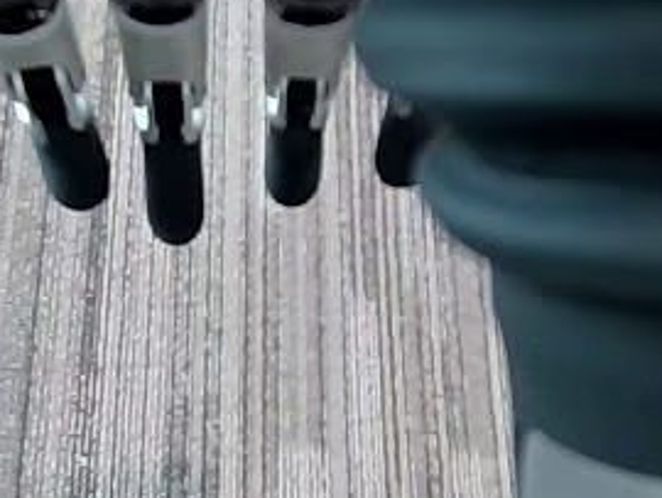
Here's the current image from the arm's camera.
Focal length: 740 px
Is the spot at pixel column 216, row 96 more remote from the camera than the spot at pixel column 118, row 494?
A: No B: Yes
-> B
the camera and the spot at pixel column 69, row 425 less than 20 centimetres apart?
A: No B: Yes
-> A
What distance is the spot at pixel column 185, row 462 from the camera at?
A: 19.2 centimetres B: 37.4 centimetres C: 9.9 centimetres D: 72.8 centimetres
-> B
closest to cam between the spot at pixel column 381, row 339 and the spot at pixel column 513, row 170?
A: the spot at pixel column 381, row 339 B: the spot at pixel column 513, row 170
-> B
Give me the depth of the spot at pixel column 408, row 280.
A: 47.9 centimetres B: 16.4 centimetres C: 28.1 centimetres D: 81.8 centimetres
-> A
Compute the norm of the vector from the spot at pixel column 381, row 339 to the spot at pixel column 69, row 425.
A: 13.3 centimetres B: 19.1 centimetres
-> B
